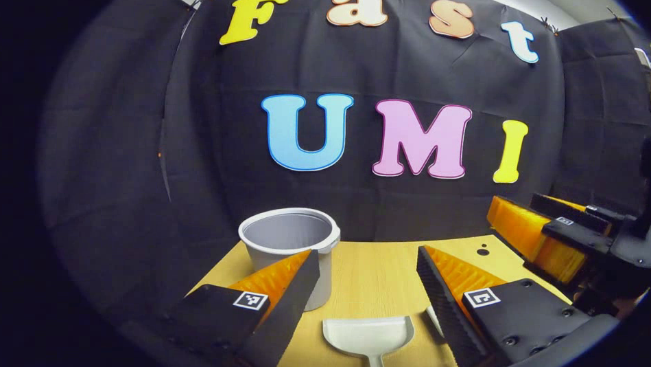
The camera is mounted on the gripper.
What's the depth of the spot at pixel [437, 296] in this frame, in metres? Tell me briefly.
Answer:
The spot at pixel [437, 296] sits 0.085 metres from the camera.
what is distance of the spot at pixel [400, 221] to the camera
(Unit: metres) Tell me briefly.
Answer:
The depth of the spot at pixel [400, 221] is 0.587 metres.
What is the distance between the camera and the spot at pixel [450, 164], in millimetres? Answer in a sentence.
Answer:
The distance from the camera to the spot at pixel [450, 164] is 506 millimetres.
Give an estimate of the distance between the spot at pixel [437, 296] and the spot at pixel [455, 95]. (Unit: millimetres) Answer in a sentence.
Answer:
The segment joining the spot at pixel [437, 296] and the spot at pixel [455, 95] has a length of 548 millimetres.
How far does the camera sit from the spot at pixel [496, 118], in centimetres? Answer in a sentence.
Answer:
From the viewpoint of this photo, the spot at pixel [496, 118] is 44.1 centimetres away.
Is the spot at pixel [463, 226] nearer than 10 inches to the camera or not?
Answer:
no
